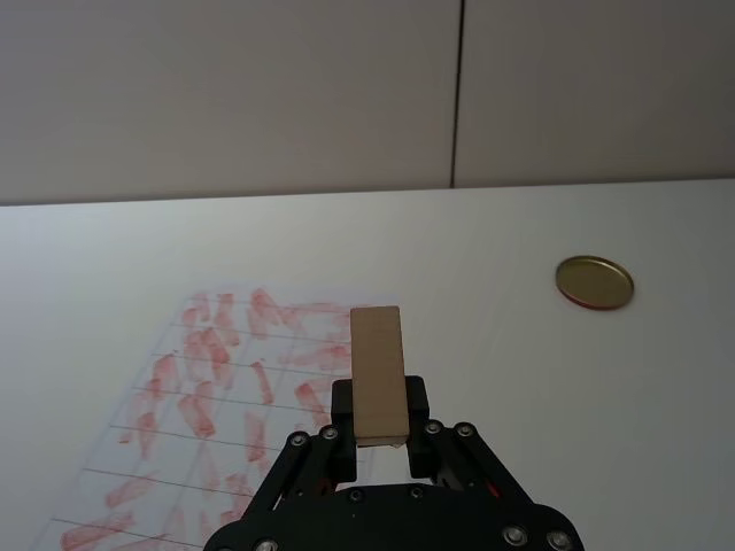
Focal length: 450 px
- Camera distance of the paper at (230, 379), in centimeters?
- It's roughly 35.5 cm from the lens.
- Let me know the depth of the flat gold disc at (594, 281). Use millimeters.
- Close to 397 mm.
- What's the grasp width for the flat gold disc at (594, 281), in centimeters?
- 6.4 cm, roughly.
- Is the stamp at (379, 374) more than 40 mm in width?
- No.
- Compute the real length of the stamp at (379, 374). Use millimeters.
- Around 49 mm, longest side.
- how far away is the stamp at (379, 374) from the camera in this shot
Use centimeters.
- 15.9 cm.
